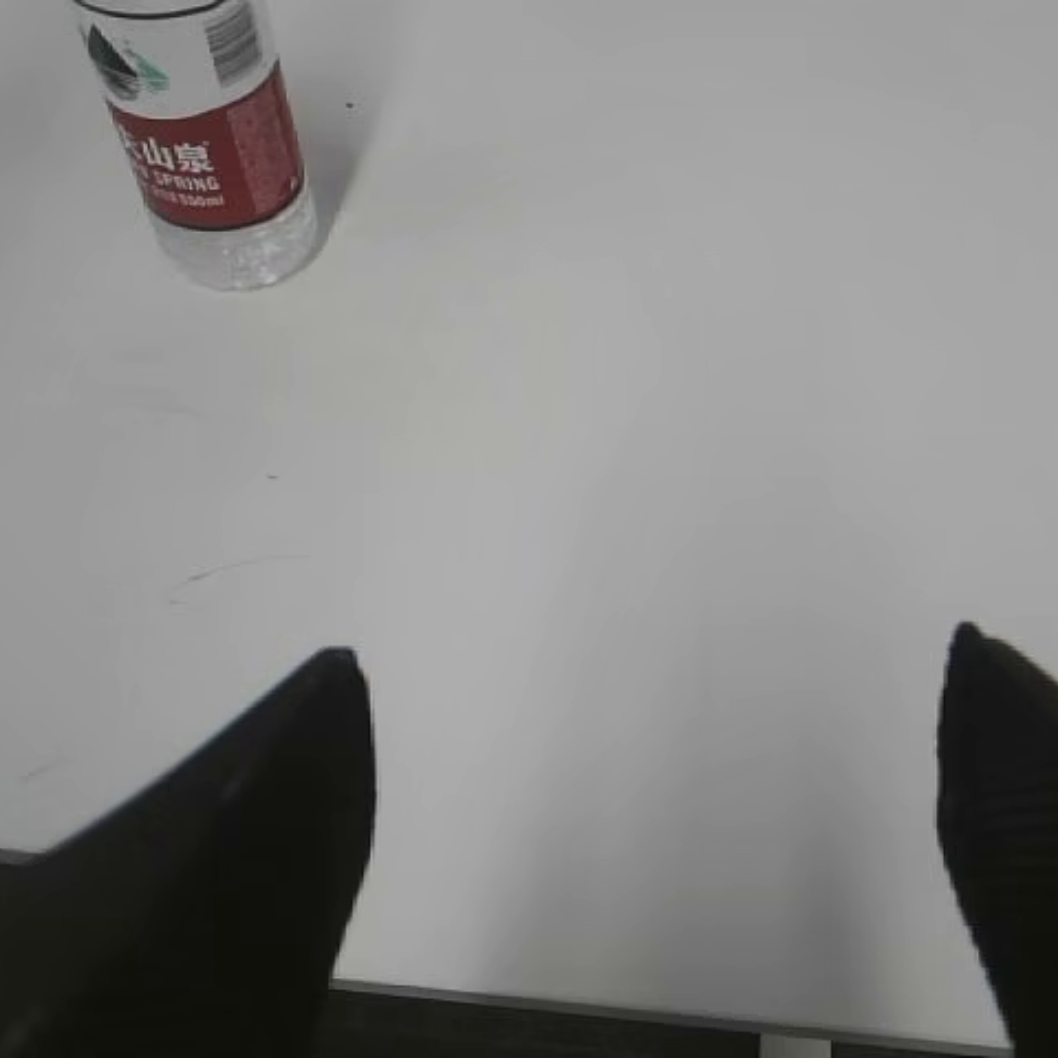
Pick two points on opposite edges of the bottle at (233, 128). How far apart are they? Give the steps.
True span ≈ 6.1 cm
Edge pixels: (126, 154), (291, 114)
Apparent span = √((291 - 126)² + (154 - 114)²) = 170 px
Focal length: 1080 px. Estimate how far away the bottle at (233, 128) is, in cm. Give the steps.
Depth = focal length × true span / apparent span = 1080 × 6.1 / 170 = 38.8 cm
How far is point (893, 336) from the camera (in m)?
0.463
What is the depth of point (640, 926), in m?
0.315
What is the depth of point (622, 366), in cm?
44.3
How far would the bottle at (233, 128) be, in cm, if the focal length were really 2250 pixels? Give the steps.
Depth = focal length × true span / apparent span = 2250 × 6.1 / 170 = 80.7 cm
